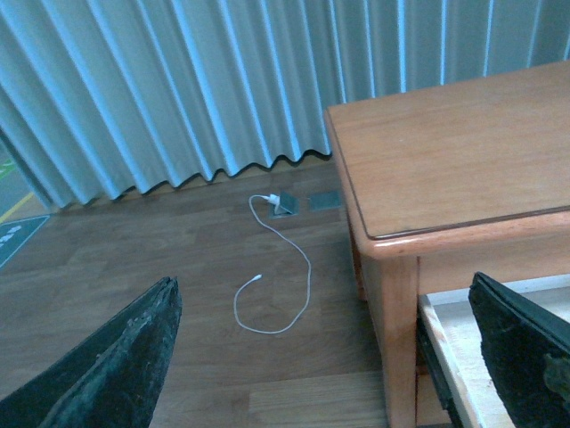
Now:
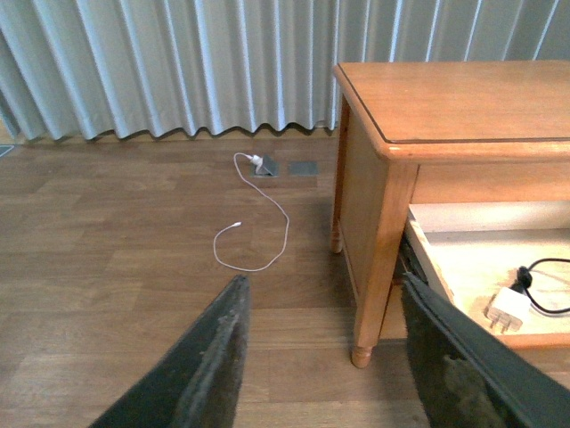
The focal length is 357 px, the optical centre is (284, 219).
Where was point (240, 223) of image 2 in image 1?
[260, 275]
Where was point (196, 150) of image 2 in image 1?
[214, 195]
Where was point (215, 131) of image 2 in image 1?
[231, 172]
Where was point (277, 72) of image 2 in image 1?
[284, 104]
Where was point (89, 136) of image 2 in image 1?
[113, 196]
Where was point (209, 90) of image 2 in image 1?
[219, 134]
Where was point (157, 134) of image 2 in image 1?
[176, 184]
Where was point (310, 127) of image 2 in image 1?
[327, 152]
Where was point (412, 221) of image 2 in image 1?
[427, 308]
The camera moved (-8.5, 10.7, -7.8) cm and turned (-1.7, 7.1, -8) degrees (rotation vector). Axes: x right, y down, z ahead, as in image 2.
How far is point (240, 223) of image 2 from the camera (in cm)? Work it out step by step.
In image 1: (260, 275)
Lens distortion: small
Without the rotation = (260, 275) rotated by (1.7, -7.1, 8) degrees = (208, 258)
Parallax in y = 258 - 223 = 35 px
Pixels from centre = 258 - 219 = 39 px
Depth = (focal length * move down - pixels from centre * move ahead) / parallax = (357 * 10.7 - 39 * (-7.8)) / 35 = (3819.9 - (-304.2)) / 35 = 4124.1 / 35 = 117.8 cm
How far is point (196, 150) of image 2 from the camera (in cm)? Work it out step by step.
In image 1: (214, 195)
Lens distortion: small
Without the rotation = (214, 195) rotated by (1.7, -7.1, 8) degrees = (172, 170)
Parallax in x = 172 - 196 = -24 px
Pixels from centre = 172 - 284 = -112 px
Depth = (focal length * move right - pixels from centre * move ahead) / parallax = (357 * (-8.5) - (-112) * (-7.8)) / (-24) = (-3034.5 - 873.6) / (-24) = -3908.1 / (-24) = 162.8 cm
